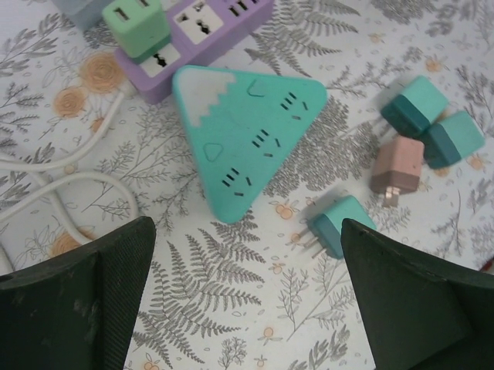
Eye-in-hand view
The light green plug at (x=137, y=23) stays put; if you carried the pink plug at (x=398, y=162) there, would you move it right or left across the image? left
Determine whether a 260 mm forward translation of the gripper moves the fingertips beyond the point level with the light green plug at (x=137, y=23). yes
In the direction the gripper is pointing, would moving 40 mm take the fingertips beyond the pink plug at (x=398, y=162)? no
